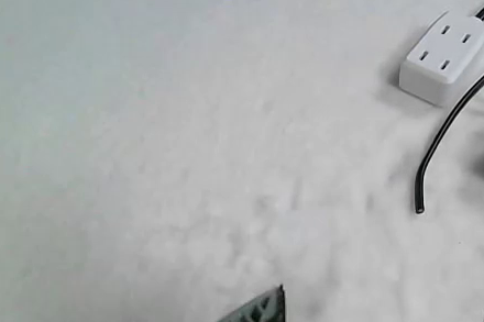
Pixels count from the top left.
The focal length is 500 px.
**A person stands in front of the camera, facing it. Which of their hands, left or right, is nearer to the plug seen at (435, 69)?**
left

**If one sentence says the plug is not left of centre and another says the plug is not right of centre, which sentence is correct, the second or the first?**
the first

